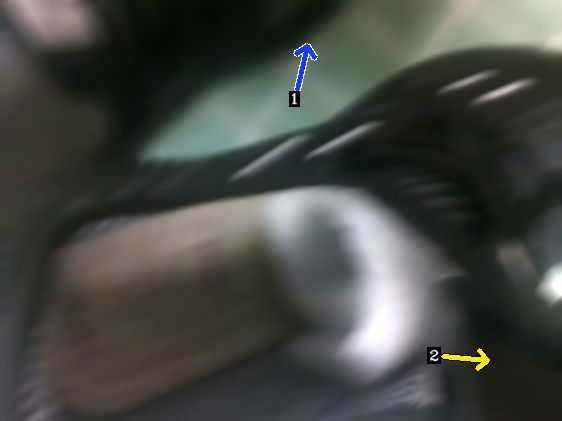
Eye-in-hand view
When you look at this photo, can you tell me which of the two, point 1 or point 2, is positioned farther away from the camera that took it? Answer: point 1
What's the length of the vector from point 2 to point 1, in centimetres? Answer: 22
